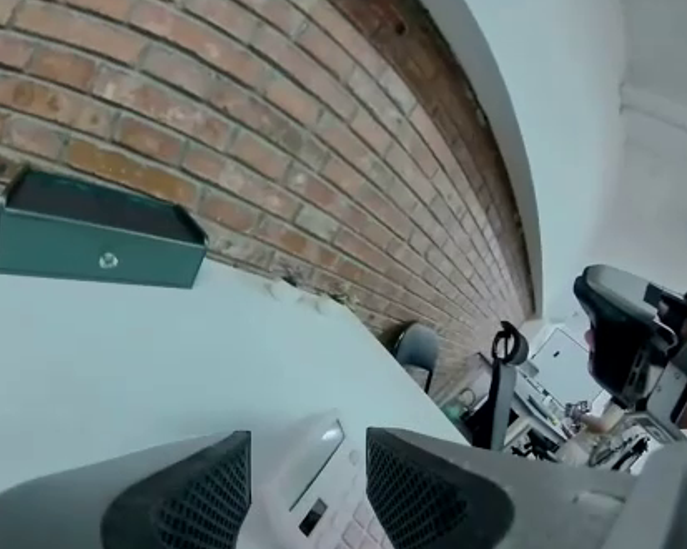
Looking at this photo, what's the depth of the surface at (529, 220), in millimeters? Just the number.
987
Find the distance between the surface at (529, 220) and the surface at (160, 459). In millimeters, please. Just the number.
1310
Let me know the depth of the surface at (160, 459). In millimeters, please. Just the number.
51
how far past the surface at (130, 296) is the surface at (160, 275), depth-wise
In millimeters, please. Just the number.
44
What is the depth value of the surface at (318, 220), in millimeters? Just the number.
559
